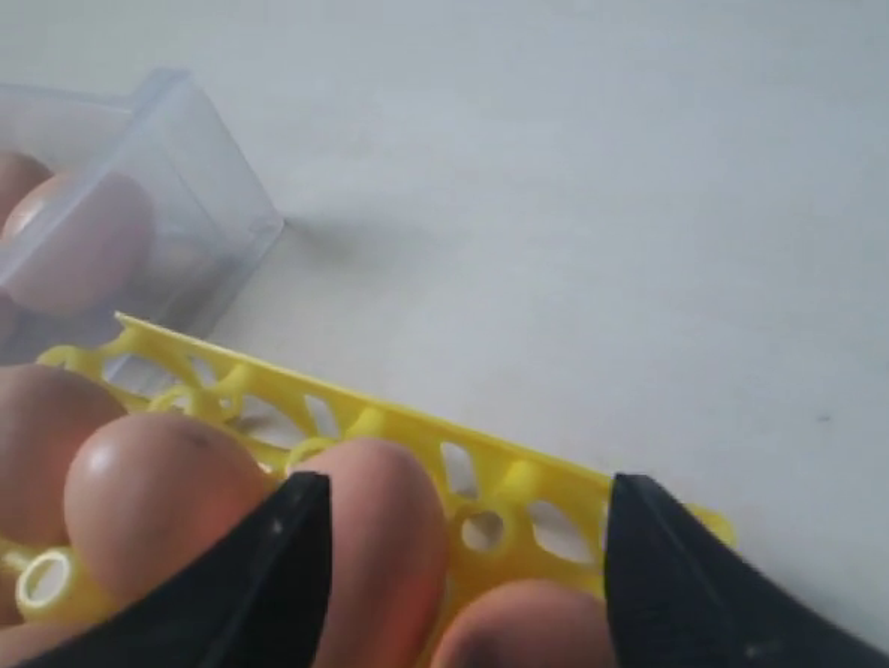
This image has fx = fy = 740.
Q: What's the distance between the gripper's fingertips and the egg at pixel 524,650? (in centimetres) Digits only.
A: 2.7
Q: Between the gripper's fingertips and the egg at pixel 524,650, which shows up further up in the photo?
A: the gripper's fingertips
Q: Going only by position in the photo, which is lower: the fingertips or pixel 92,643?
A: pixel 92,643
